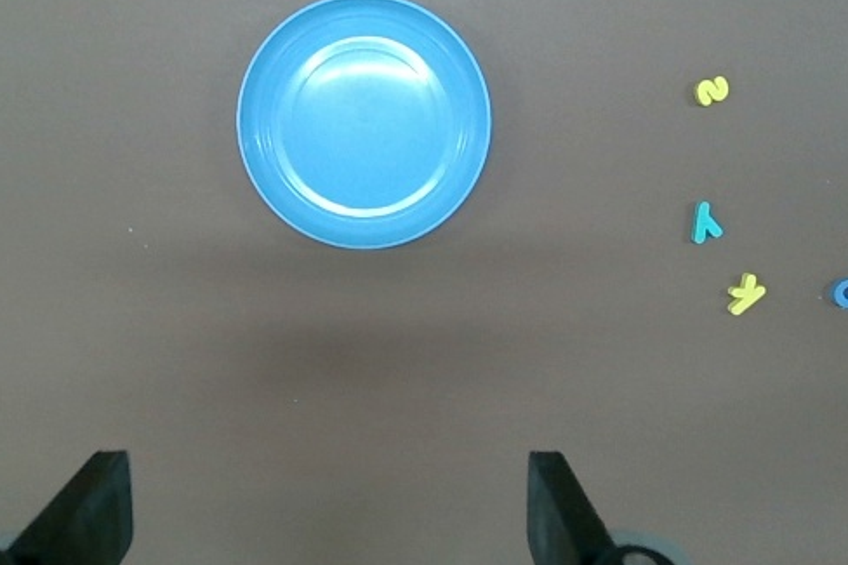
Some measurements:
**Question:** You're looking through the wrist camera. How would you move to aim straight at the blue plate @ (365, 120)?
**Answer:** Right: 0.3 centimeters, then up: 10.1 centimeters

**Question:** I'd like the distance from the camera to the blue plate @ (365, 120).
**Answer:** About 53.9 centimeters

